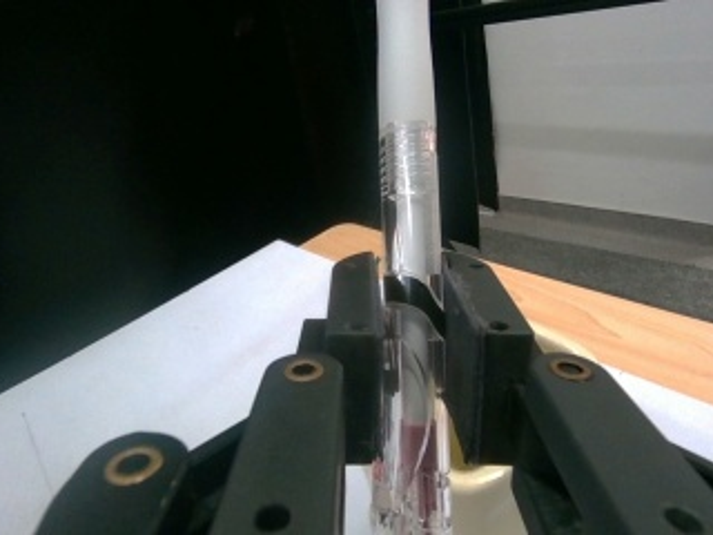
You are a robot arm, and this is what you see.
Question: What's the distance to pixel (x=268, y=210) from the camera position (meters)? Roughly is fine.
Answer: Around 1.28 meters

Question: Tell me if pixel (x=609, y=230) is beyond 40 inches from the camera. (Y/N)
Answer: Y

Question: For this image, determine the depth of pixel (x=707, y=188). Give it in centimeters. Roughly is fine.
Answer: Around 135 centimeters

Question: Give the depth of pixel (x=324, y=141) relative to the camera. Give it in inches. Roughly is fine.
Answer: Around 54 inches

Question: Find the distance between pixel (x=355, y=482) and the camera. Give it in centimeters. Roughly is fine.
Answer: Around 27 centimeters

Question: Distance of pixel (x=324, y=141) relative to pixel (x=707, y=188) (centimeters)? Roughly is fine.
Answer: Around 110 centimeters

